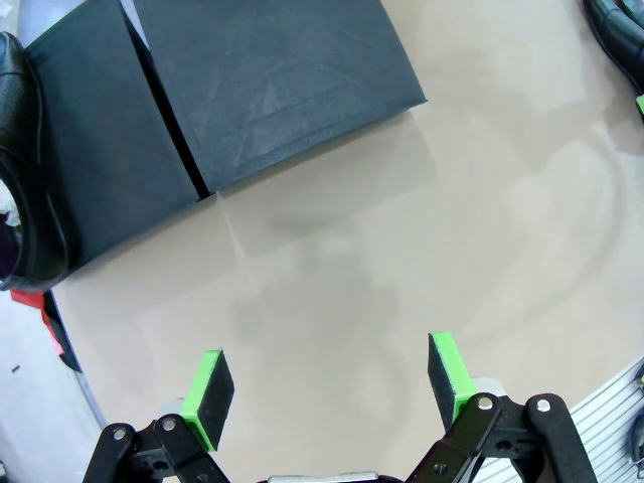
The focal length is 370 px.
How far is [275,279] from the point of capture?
368 mm

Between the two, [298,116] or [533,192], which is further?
[533,192]

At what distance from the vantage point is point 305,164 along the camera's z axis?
0.37 meters

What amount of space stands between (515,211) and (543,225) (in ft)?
0.14

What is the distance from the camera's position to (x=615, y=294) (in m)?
0.36

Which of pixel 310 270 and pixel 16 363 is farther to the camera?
pixel 16 363

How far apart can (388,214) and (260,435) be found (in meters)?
0.28

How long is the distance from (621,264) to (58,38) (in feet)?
2.31

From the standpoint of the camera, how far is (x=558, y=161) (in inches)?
14.43

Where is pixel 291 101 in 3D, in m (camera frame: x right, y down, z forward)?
(-0.028, -0.126, 0.297)

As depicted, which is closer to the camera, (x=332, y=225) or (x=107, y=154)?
(x=107, y=154)

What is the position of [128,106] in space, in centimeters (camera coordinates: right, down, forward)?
(-17.5, -12.7, 27.8)

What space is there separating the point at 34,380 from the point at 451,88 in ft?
6.54

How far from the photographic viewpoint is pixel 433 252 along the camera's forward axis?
1.203 feet

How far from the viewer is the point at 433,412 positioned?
0.36 m

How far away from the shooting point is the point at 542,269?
365mm

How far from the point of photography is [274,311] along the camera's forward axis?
1.206 ft
